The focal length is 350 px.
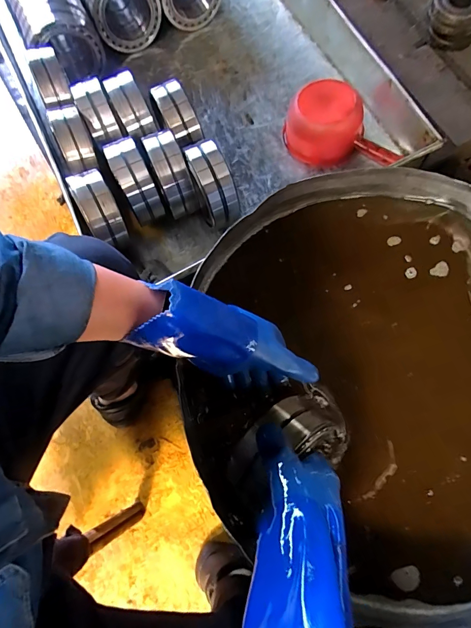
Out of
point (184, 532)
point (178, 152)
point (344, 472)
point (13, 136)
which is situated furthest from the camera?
point (13, 136)

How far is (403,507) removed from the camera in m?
0.442

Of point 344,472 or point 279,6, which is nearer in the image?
point 344,472

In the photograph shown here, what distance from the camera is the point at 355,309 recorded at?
0.501 metres

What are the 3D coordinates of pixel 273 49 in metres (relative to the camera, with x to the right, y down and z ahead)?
(0.090, -0.625, 0.820)

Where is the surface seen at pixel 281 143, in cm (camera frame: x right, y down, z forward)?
(10.2, -37.9, 77.3)

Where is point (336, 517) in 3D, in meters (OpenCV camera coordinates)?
(0.092, 0.185, 0.316)

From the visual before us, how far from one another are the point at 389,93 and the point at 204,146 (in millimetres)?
394

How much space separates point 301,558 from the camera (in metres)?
0.283

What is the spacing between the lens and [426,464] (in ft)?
1.476

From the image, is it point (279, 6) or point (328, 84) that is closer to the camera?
point (328, 84)

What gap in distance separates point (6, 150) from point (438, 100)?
3.926 feet

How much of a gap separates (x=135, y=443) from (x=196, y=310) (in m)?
0.551

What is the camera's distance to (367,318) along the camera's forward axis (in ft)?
1.629

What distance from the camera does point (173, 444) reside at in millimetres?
739

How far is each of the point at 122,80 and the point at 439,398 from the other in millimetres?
751

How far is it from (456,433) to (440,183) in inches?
13.47

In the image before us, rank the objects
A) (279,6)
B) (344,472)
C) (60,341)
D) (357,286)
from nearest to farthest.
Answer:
1. (60,341)
2. (344,472)
3. (357,286)
4. (279,6)

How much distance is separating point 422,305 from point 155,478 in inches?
23.85

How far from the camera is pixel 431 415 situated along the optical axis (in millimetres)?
464

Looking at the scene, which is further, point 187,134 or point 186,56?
point 186,56

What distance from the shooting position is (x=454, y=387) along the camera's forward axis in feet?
1.546

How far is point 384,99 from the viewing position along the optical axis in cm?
70.9
